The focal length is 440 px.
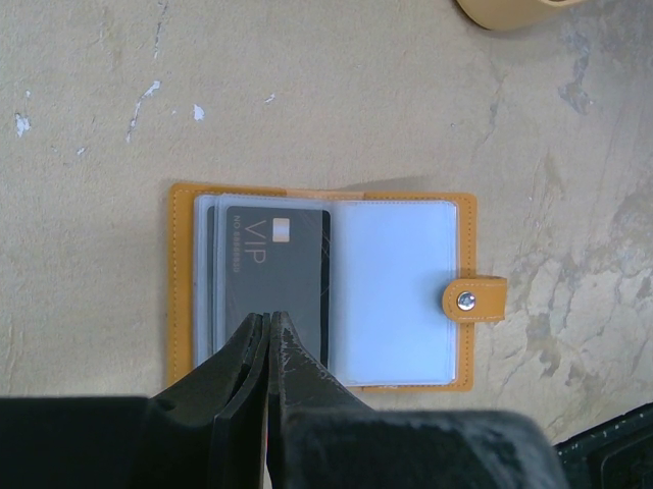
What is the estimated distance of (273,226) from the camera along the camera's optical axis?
0.654ft

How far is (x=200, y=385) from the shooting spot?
0.264 feet

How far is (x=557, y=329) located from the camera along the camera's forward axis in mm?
320

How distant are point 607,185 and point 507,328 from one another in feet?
0.469

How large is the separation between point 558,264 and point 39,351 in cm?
31.9

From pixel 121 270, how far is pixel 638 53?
0.406m

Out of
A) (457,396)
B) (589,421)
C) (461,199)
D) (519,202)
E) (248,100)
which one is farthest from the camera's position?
(589,421)

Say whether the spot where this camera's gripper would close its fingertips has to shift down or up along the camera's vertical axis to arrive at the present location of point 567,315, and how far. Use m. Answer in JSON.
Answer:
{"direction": "down", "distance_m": 0.024}

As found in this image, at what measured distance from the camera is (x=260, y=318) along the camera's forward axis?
13.3cm

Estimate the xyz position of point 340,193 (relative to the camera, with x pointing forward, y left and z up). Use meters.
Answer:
(0.230, -0.007, 0.027)

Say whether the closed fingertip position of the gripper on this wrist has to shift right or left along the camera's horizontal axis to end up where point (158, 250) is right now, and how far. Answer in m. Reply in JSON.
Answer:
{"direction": "left", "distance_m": 0.055}

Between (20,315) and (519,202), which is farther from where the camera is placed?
(519,202)

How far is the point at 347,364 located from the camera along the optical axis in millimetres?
220

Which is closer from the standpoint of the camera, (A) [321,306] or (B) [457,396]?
(A) [321,306]

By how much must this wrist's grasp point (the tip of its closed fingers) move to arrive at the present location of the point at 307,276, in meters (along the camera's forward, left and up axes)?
(0.062, -0.010, 0.011)

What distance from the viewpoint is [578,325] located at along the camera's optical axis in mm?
331

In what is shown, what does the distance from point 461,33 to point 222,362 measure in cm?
25.7

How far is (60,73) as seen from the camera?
0.170 m

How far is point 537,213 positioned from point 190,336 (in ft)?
0.793

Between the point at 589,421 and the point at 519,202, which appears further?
the point at 589,421

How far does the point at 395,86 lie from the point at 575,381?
25.2 cm

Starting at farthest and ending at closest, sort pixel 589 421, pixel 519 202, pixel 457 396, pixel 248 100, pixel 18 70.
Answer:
pixel 589 421
pixel 519 202
pixel 457 396
pixel 248 100
pixel 18 70

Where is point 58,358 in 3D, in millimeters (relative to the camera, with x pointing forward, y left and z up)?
(171, 110, -47)

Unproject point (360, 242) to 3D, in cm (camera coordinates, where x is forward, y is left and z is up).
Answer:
(22.1, -1.6, 0.1)

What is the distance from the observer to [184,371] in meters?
0.192

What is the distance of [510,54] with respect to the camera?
0.958 ft

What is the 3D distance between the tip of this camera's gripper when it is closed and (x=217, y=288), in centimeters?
5.0
